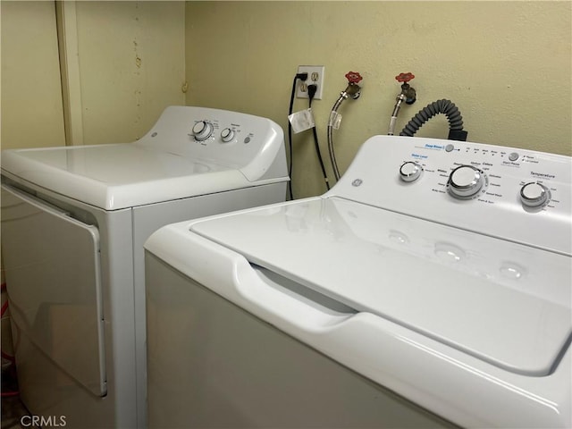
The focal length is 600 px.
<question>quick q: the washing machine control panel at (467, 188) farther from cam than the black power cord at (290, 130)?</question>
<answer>no</answer>
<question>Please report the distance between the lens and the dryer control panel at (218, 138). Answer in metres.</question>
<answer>1.76</answer>
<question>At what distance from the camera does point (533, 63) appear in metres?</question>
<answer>1.36</answer>
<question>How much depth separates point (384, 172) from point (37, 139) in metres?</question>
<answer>0.53</answer>
